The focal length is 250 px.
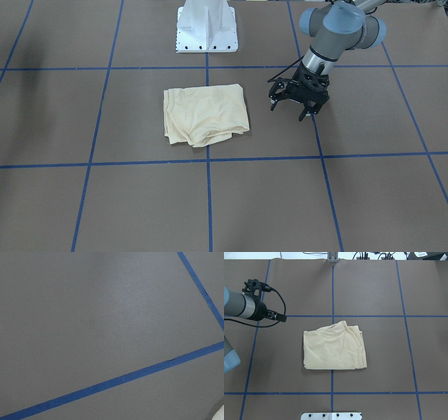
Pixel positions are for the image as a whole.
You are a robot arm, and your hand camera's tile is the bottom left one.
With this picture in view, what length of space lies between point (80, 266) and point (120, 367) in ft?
0.538

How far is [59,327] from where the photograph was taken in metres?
0.332

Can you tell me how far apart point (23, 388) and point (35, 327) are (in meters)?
0.080

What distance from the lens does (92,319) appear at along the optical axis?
0.343m

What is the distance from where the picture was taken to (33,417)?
0.923ft

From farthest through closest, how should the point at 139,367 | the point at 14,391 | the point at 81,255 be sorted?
the point at 81,255
the point at 139,367
the point at 14,391

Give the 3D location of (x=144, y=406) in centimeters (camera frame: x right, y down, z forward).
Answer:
(3.8, 8.4, 30.4)

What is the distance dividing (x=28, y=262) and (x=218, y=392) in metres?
0.314

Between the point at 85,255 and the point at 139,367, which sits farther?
the point at 85,255

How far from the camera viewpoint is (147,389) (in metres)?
0.313

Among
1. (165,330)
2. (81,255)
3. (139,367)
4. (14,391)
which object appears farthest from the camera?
(81,255)

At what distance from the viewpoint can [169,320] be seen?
35.9 centimetres

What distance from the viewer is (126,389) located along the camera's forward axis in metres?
0.310

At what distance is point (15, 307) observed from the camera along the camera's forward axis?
336 millimetres

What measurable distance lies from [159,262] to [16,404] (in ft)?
0.944

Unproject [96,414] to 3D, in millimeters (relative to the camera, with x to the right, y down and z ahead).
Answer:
(-18, 92, 293)

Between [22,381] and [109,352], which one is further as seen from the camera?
[109,352]

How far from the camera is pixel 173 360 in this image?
1.096 feet

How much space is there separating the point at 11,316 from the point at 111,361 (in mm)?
143

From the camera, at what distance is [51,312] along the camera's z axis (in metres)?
0.340

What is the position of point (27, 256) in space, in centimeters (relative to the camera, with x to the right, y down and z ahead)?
(-12.3, -11.5, 37.2)

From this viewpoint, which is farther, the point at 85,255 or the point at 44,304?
the point at 85,255

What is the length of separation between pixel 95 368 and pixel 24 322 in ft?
0.366
